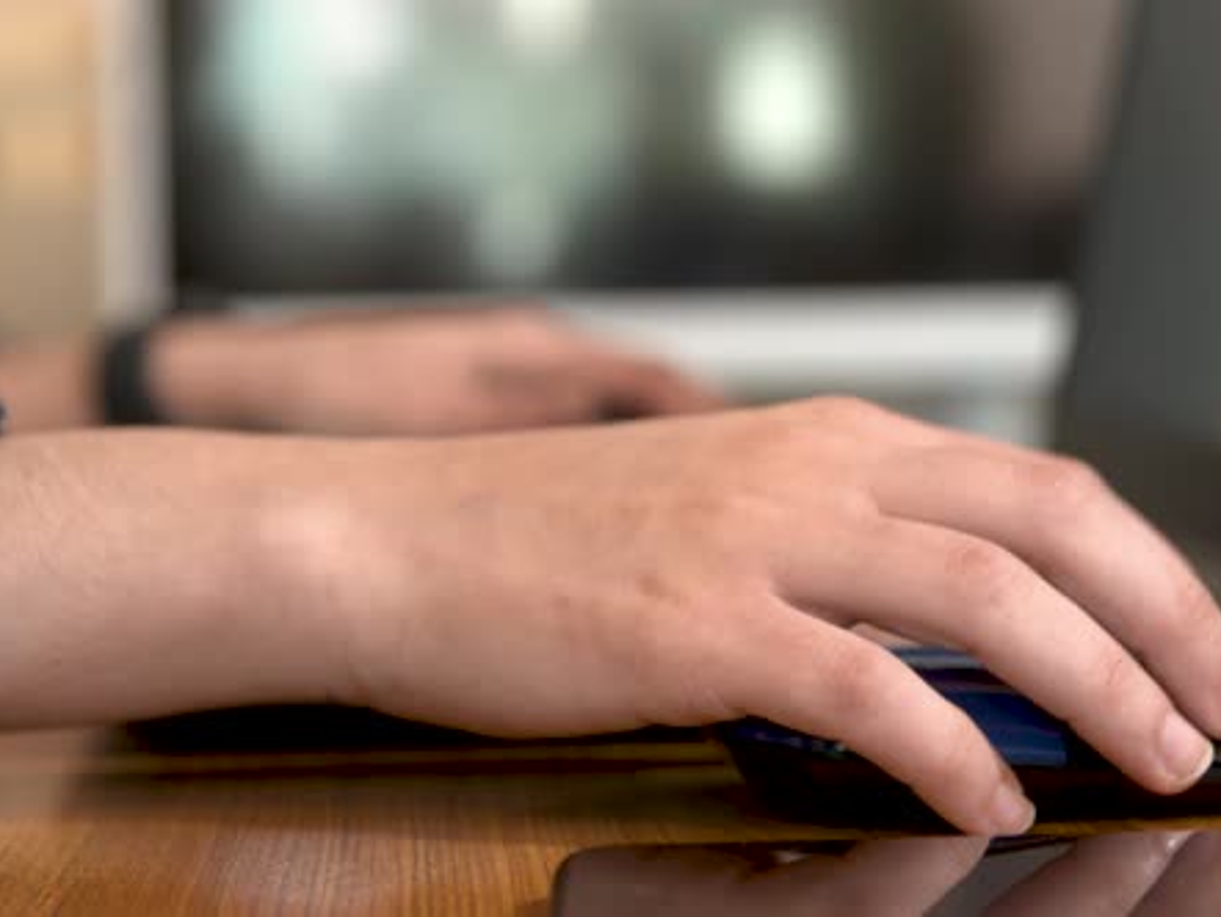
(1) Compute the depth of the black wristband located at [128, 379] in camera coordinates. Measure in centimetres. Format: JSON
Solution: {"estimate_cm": 155.4}
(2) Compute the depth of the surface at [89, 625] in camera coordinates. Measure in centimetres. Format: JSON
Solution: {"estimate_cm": 94.1}
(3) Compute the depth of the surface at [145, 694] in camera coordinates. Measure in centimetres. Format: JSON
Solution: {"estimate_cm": 94.9}
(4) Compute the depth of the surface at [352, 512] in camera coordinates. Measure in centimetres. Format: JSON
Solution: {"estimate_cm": 95.3}
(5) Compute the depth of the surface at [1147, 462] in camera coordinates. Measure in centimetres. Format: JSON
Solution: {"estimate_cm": 132.0}
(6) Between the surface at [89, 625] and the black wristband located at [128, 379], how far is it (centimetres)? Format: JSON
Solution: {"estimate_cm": 62.9}
